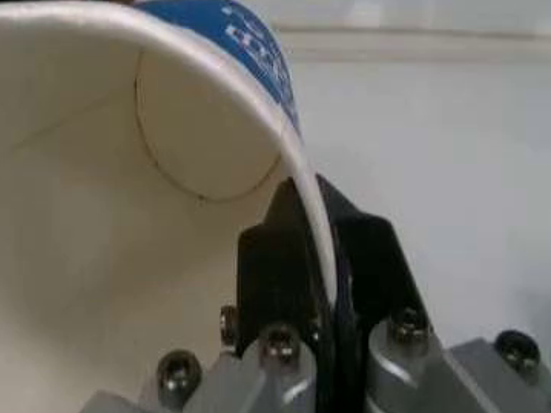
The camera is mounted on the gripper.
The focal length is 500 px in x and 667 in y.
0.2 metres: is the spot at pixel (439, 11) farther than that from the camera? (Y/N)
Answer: Y
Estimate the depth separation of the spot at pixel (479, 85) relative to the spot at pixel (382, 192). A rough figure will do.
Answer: 0.05 metres
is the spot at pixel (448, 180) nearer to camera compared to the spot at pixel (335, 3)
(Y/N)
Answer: Y
